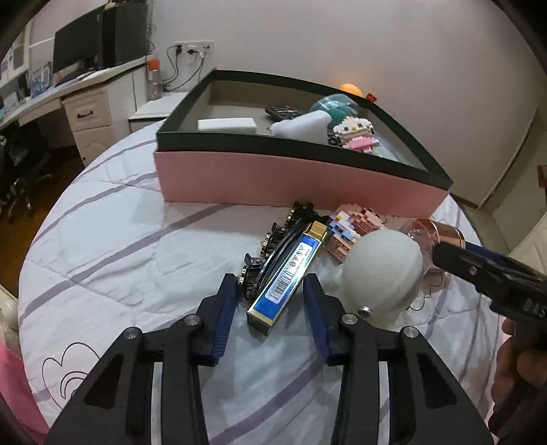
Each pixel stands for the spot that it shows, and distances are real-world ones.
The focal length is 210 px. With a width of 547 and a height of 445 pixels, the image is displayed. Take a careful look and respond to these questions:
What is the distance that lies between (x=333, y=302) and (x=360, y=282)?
0.016 m

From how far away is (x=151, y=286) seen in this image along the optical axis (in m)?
0.109

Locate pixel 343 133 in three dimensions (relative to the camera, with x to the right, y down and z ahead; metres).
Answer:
(0.079, -0.096, 0.195)

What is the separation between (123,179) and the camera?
0.158 m

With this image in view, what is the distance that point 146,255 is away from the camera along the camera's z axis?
121 millimetres

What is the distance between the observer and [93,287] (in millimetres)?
96

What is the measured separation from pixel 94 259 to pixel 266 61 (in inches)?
51.09

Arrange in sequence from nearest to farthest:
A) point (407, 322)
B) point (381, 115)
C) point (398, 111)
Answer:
point (407, 322) → point (381, 115) → point (398, 111)

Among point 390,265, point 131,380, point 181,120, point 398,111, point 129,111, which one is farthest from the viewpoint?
point 398,111

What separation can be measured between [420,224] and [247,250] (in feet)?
0.450

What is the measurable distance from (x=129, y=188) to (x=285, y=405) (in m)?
0.196

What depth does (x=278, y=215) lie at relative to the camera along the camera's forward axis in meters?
0.164

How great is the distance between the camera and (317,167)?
0.468 feet

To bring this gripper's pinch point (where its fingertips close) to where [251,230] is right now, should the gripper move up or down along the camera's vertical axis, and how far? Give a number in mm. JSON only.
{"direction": "up", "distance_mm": 31}

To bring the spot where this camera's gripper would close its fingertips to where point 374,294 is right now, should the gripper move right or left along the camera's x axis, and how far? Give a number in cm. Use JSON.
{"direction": "right", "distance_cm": 4.5}

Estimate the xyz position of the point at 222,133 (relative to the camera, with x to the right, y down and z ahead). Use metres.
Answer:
(-0.029, -0.057, 0.120)

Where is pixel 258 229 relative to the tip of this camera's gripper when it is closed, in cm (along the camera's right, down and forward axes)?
(-0.7, -3.2, 2.1)

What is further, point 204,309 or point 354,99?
point 354,99

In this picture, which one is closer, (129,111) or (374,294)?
(374,294)

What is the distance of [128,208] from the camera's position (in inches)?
5.50

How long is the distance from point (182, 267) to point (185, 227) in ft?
0.103

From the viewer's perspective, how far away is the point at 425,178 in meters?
0.155

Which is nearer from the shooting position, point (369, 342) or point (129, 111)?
point (369, 342)

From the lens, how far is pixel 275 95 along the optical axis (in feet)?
0.967

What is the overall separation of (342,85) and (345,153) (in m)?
1.309

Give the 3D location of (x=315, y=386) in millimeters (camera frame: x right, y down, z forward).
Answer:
(26, 88, 89)

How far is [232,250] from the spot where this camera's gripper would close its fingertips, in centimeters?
3.0
